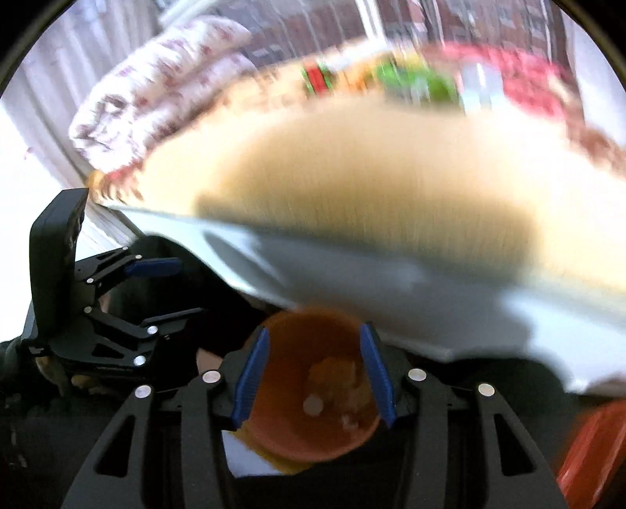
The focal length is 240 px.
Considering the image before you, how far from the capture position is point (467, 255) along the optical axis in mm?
142

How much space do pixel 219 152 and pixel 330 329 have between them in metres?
0.319

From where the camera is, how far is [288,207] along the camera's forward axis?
183 mm

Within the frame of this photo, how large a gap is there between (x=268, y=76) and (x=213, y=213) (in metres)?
0.513

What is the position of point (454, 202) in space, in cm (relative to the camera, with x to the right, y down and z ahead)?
(8.2, -4.1, 12.1)

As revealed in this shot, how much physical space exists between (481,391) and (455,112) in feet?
0.757

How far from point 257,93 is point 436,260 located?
48.7 cm

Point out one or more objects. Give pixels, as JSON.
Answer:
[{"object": "folded floral quilt", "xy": [157, 86]}]

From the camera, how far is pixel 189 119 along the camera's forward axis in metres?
0.495

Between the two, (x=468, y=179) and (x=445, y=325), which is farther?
(x=445, y=325)

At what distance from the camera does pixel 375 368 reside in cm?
8.5

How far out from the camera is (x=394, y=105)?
18.5cm

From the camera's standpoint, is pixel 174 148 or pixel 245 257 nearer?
pixel 174 148

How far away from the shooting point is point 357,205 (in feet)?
0.502

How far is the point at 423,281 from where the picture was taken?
0.238m

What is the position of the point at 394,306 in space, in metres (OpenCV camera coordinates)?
(0.114, 0.051, 0.334)

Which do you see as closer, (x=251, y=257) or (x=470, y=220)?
(x=470, y=220)

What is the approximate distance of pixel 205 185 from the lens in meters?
0.227
